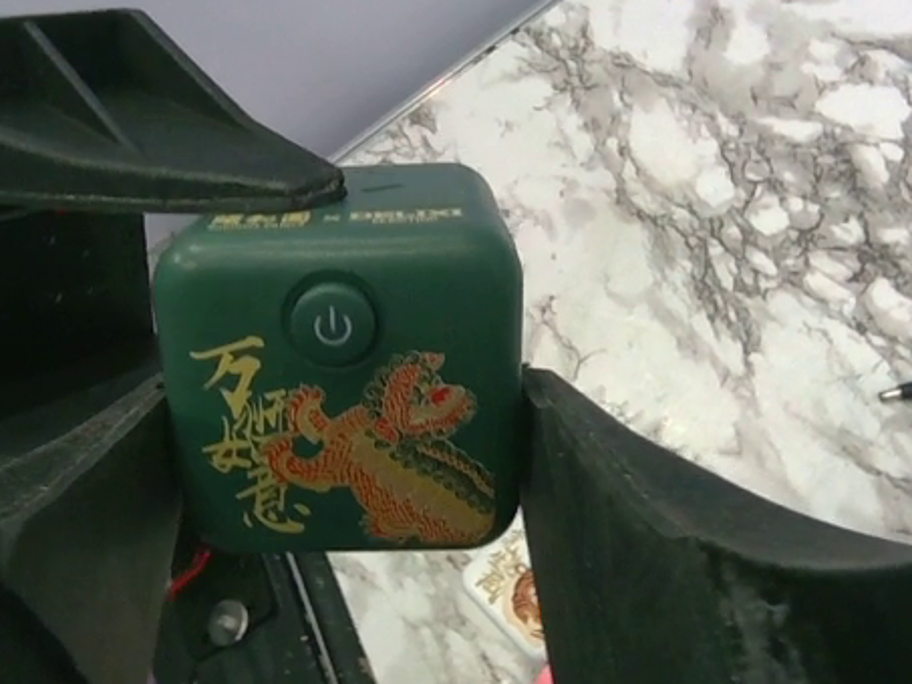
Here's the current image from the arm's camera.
- the dark green cube socket near (343,338) distance from fingertips: 3.1 cm
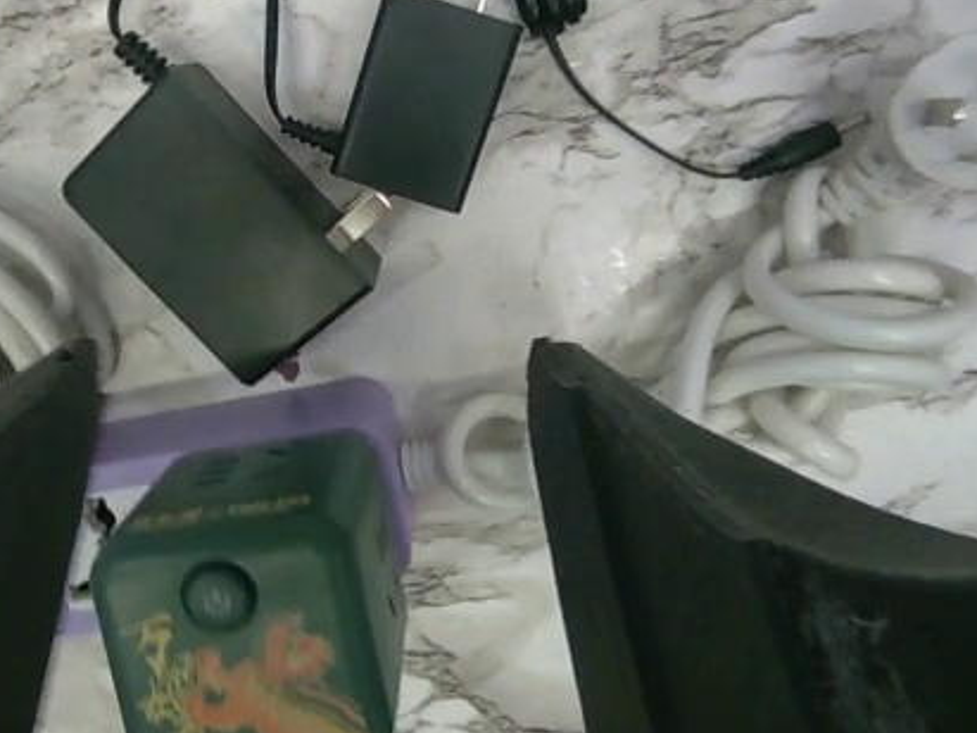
- the black plug near (436,58) distance from fingertips: 10.2 cm
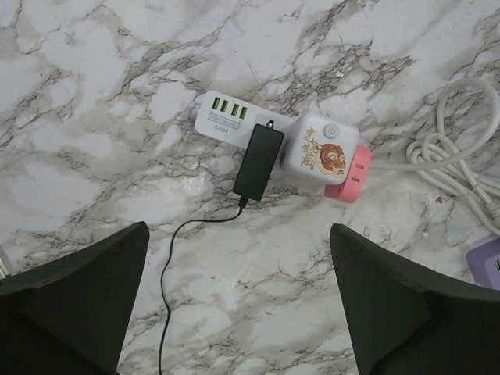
- the slim black adapter near (266,140) distance from fingertips: 15.9 cm
